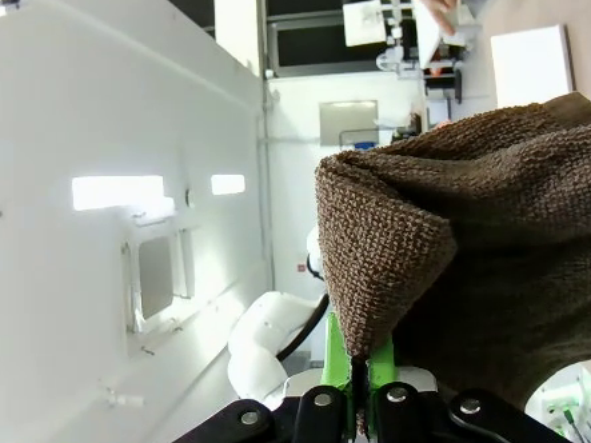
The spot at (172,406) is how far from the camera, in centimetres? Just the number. 327.6
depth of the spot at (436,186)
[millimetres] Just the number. 122
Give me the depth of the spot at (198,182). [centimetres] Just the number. 401.1
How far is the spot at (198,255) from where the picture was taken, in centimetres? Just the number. 394.8
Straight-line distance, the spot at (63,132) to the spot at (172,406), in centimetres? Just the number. 209.0
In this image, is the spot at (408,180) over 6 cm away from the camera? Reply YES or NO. YES
